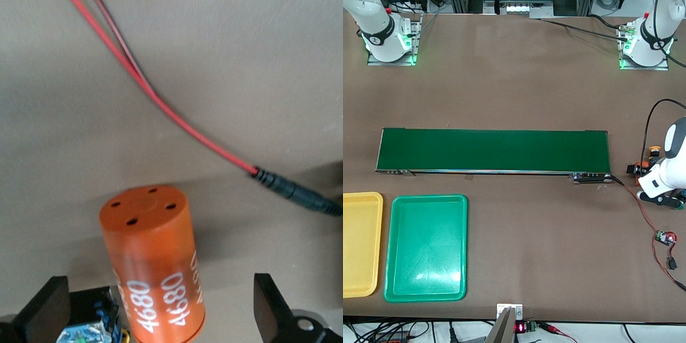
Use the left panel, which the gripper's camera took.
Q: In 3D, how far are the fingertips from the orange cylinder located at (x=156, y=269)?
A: 2.0 cm
